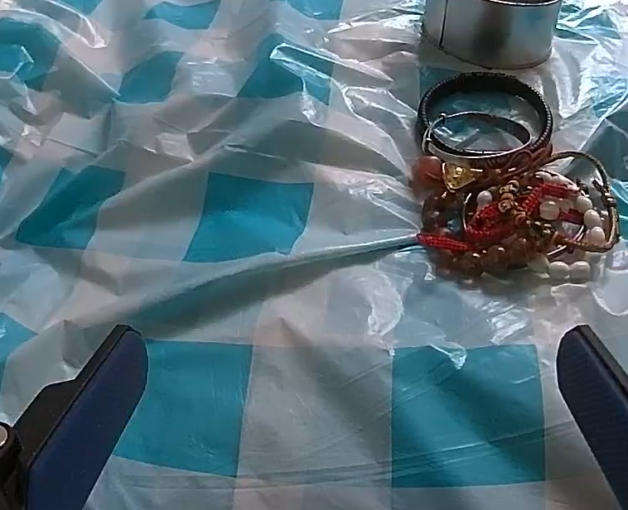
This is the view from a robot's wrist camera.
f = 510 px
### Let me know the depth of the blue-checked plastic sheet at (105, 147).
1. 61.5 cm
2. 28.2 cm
2.

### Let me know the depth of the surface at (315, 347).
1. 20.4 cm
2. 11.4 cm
1.

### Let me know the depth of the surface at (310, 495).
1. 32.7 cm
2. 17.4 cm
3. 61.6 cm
2.

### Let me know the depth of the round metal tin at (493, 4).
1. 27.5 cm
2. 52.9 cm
1.

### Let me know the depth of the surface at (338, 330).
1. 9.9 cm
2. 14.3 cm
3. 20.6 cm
3.

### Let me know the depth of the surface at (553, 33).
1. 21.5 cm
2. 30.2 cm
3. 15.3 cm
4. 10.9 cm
2.

